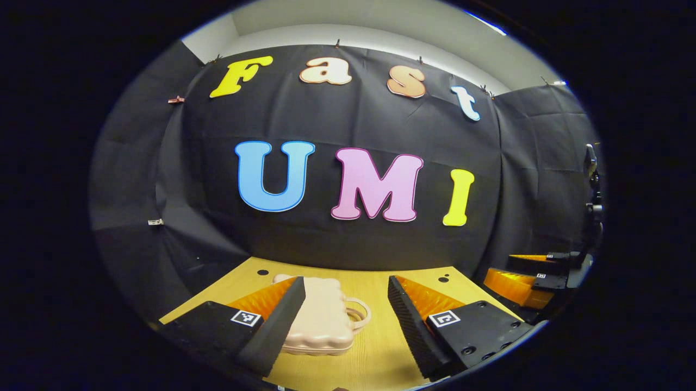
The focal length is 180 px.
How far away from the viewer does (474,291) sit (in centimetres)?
54.5

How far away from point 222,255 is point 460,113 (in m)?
1.53

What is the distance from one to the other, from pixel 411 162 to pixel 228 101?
91.9 centimetres

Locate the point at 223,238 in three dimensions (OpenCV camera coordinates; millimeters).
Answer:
(-670, 230, 728)

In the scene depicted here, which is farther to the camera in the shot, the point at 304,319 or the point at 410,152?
the point at 410,152

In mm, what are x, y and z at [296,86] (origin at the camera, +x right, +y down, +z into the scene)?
(-244, -565, 597)

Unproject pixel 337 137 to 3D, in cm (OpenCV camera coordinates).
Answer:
(-5.3, -27.7, 65.1)

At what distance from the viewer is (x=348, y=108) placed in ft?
2.08

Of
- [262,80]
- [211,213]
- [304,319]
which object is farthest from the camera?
[211,213]

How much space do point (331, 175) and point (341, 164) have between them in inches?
2.34

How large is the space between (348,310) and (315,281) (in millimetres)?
139

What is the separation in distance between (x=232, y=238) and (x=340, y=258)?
56.4cm

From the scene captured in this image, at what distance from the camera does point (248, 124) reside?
59.4 cm

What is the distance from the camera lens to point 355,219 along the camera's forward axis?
0.71 meters

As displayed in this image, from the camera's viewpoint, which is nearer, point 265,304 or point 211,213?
point 265,304

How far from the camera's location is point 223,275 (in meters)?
0.71

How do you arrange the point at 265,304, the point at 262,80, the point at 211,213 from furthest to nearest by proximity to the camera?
the point at 211,213
the point at 262,80
the point at 265,304

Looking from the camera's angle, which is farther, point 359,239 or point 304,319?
point 359,239

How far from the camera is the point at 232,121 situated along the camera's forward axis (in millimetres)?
579

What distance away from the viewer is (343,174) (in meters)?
0.67

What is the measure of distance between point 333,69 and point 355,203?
27.96 inches

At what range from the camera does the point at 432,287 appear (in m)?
0.64

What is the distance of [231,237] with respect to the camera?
0.73 metres
